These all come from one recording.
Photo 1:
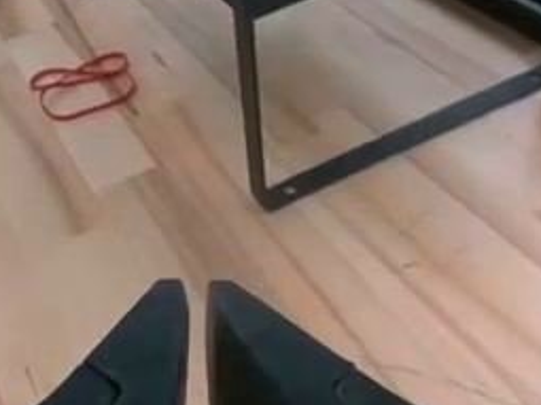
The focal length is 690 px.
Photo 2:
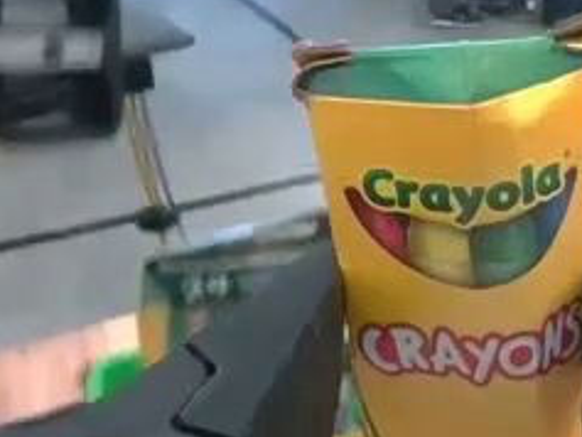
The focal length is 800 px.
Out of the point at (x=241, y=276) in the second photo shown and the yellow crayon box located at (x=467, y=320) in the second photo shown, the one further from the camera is the point at (x=241, y=276) in the second photo shown.
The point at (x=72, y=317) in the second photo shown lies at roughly 2.26 m from the camera.
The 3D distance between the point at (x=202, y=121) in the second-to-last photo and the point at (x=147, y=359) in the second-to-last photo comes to 0.37 m.
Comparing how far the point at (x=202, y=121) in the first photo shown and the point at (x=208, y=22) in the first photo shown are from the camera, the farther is the point at (x=208, y=22) in the first photo shown.
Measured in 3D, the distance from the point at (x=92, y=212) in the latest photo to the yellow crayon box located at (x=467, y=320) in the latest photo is 2.77 m.
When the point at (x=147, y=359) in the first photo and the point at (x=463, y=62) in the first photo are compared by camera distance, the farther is the point at (x=463, y=62) in the first photo.
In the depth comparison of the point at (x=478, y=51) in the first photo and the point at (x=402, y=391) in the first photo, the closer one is the point at (x=402, y=391) in the first photo.
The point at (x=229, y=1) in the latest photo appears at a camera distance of 4.96 m.
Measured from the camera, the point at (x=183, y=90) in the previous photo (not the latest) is 0.46 m away.
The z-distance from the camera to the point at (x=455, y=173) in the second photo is 0.09 m.
